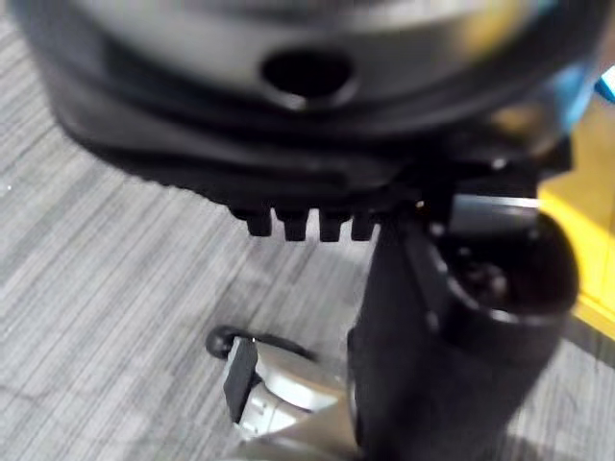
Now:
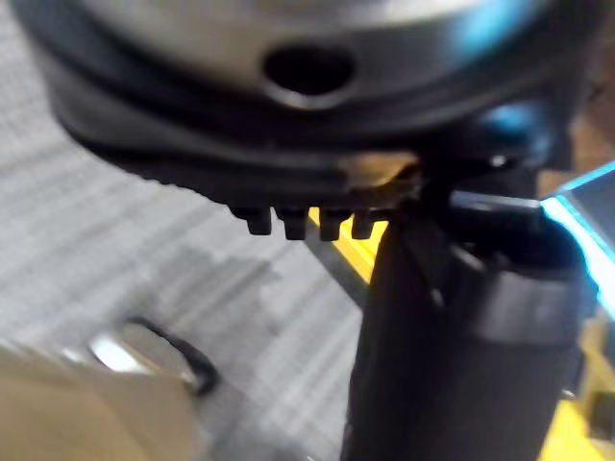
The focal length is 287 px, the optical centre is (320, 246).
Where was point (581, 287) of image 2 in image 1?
moved
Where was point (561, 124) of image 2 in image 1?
on the gripper
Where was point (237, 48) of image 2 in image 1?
moved
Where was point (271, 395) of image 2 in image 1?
hidden
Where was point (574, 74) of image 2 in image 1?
on the gripper
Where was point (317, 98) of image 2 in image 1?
moved
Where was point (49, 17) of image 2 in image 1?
on the gripper
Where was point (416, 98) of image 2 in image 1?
on the gripper
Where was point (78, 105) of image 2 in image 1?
on the gripper
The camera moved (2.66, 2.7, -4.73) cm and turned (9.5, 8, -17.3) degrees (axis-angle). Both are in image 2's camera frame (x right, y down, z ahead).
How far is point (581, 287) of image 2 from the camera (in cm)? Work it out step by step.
Match in image 1: it moved, so can't triangulate
Depth by eye: about 4.3 cm
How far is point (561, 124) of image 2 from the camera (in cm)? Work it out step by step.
Match in image 1: it moves with the camera, so can't triangulate
Depth by eye: about 4.7 cm
